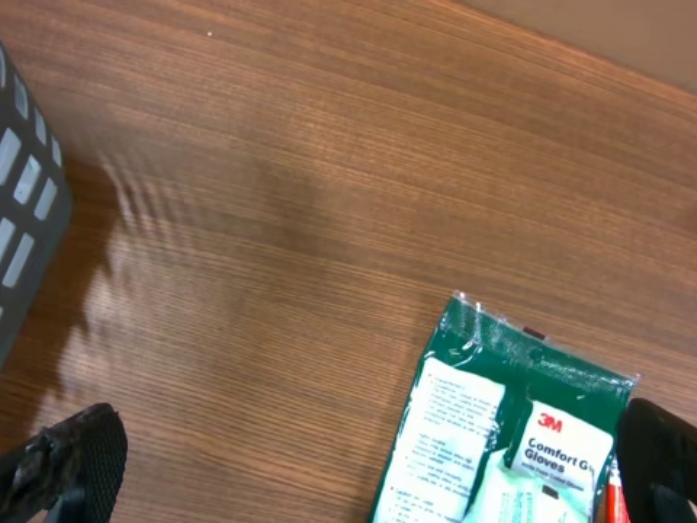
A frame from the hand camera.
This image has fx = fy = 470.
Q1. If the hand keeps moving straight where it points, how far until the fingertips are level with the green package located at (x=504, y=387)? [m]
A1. 0.159

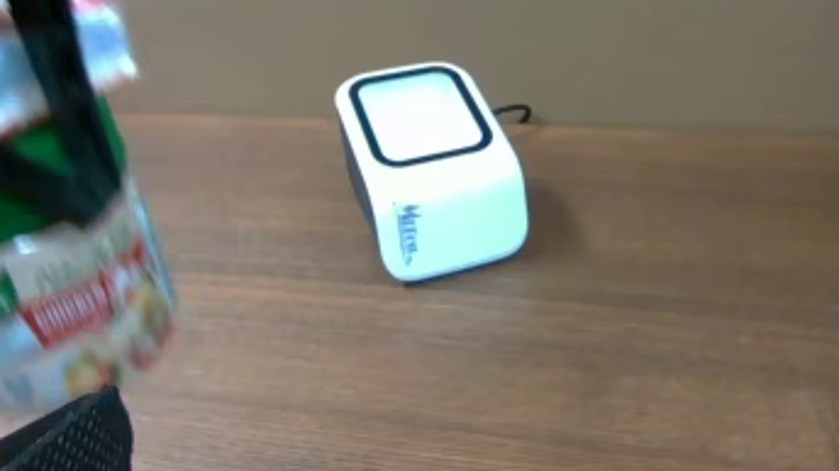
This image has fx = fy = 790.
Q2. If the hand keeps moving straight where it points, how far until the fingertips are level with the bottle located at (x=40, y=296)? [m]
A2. 0.094

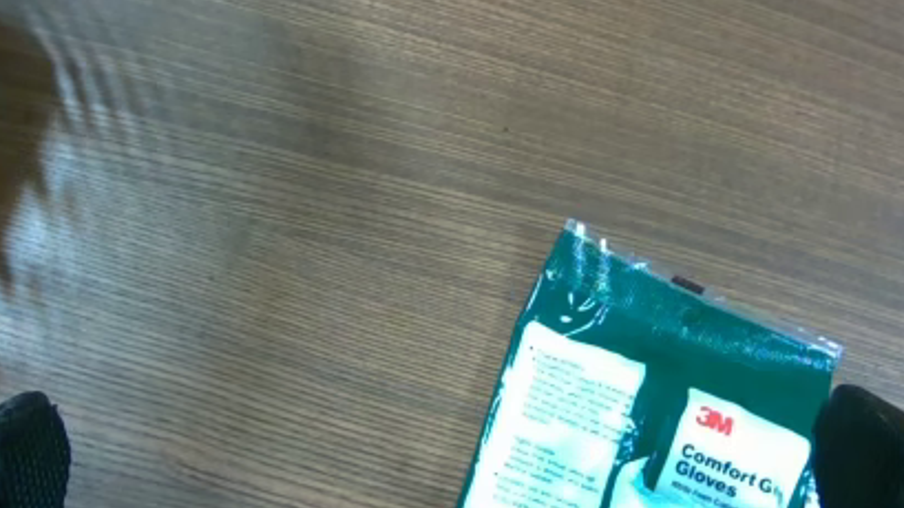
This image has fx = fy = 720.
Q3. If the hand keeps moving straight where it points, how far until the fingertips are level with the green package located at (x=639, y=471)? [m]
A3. 0.131

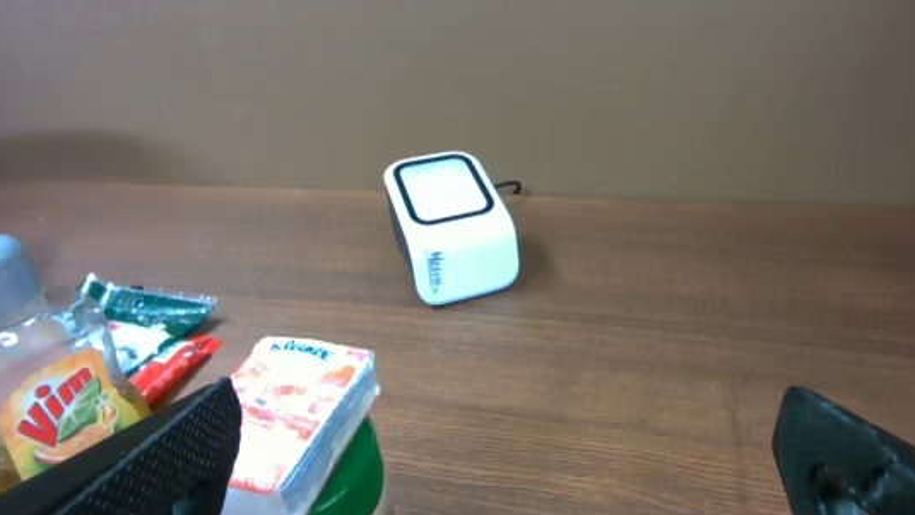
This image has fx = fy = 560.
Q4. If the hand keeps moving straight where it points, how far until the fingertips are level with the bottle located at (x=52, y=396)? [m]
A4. 0.106

